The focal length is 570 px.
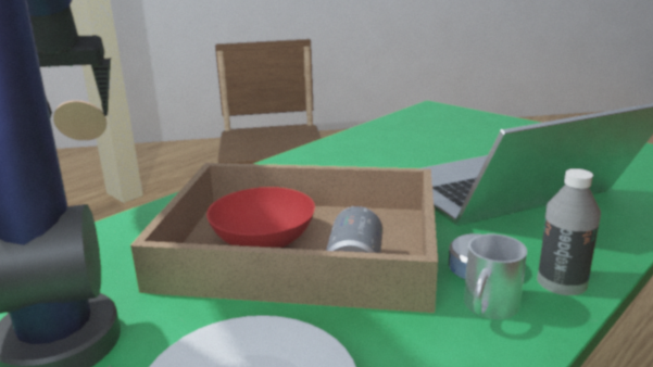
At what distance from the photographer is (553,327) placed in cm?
69.7

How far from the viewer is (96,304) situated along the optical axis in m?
0.700

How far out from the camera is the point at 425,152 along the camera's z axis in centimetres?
125.3

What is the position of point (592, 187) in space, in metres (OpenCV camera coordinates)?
(0.467, 0.007, 1.014)

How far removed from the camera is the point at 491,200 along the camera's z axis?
3.001 ft

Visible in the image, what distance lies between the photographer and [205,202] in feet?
3.276

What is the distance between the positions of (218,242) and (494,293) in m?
0.428

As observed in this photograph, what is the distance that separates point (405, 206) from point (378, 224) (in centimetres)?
17.8

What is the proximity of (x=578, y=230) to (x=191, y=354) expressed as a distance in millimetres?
490

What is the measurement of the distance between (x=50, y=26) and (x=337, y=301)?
1.971ft

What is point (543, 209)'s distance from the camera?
0.987 meters

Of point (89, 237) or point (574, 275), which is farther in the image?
point (574, 275)

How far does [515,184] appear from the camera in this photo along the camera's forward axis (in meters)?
0.903

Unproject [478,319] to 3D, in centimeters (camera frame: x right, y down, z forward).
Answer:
(18.8, 16.9, 71.3)

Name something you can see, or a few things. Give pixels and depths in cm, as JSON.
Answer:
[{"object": "laptop", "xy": [543, 162], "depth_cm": 88.3}, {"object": "mug", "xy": [494, 276], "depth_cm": 69.0}]

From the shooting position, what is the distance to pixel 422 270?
706 millimetres
